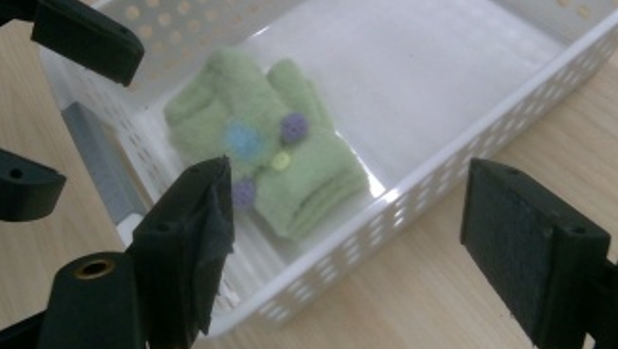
**Question:** Measured from the camera, is the surface at [408, 65] farther than the surface at [272, 165]? Return a boolean.
**Answer:** true

**Question:** Okay, the surface at [370, 300] versus the surface at [199, 40]: which one's closer to the camera?
**Answer:** The surface at [370, 300] is closer to the camera.

**Question:** The surface at [27, 146] and the surface at [408, 65]: distance?
**Answer:** approx 0.291 meters

**Question:** how far behind the surface at [472, 317], depth-wise, is the surface at [27, 146]?
**Answer:** About 0.104 meters.

**Question:** What's the range from the camera to the surface at [524, 19]?
**Answer:** The camera is 0.276 meters from the surface at [524, 19].

**Question:** What distance separates the surface at [199, 40] from the surface at [524, 19]?
**Answer:** Roughly 0.228 meters in a straight line.

